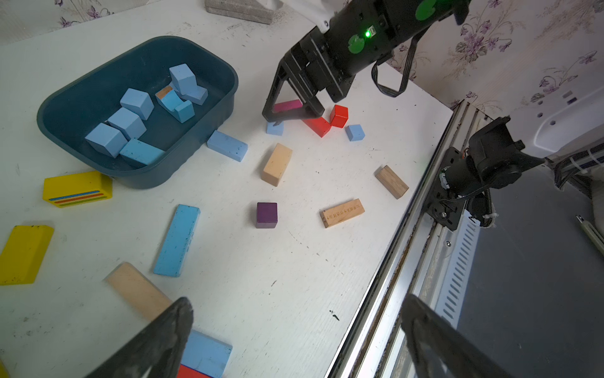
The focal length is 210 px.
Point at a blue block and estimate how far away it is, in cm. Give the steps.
Location: (168, 265)
Edge pixels: (165, 237), (189, 245)
Size in pixels = sqrt((189 - 165)**2 + (245 - 237)**2) = 25 px
Actual size ~ 3.2 cm
Depth = focal length * actual size / size in pixels = 210 * 3.2 / 25 = 26.9 cm
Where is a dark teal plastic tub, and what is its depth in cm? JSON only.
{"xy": [82, 104], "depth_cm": 29.8}
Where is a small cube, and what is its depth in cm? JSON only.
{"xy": [105, 138], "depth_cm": 29.6}
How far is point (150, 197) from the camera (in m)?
0.308
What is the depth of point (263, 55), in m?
0.493
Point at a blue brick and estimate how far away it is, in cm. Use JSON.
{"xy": [206, 353], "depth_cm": 23.9}
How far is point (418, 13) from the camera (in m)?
0.173
